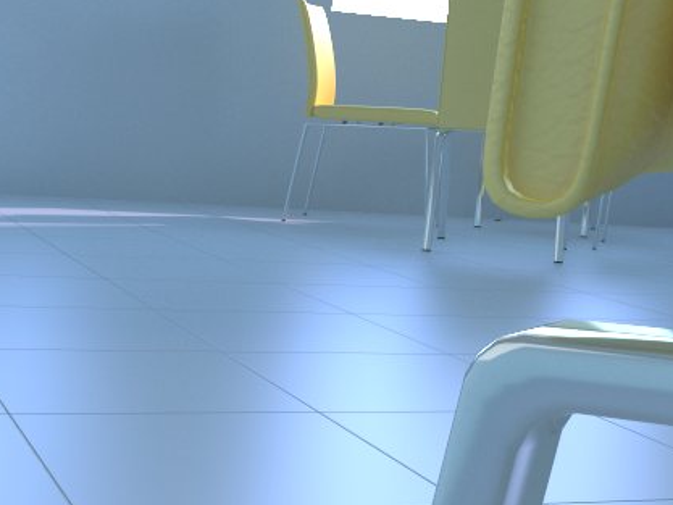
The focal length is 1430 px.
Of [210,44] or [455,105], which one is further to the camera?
[210,44]

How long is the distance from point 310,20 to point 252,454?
3.16 metres

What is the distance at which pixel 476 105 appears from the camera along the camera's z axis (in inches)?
150

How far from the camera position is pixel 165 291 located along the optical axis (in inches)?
103

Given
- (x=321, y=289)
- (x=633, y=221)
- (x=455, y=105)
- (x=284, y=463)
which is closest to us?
(x=284, y=463)

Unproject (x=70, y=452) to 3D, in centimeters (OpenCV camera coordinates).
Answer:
(-26, 19, 138)

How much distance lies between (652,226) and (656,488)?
4378 millimetres

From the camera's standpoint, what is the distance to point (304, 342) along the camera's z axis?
2141mm

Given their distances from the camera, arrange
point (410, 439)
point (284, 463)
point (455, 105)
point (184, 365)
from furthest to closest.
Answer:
point (455, 105) > point (184, 365) > point (410, 439) > point (284, 463)

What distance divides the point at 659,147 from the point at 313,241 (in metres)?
3.68

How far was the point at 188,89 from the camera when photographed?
4.93 meters

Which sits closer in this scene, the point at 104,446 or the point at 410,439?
the point at 104,446

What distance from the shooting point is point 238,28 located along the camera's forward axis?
16.3 ft

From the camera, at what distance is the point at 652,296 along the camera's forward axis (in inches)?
124

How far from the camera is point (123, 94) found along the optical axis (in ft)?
15.9

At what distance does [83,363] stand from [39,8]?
3.09 metres

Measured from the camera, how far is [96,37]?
479 centimetres

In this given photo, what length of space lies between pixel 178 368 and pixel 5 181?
3044 mm

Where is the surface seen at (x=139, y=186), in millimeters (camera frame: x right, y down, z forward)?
(-674, -227, 4906)

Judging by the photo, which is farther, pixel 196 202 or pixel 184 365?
pixel 196 202

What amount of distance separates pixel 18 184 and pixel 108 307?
2.51 metres

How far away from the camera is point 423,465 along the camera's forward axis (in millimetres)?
1433

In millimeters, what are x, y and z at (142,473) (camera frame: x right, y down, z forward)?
(-178, 204, 1320)
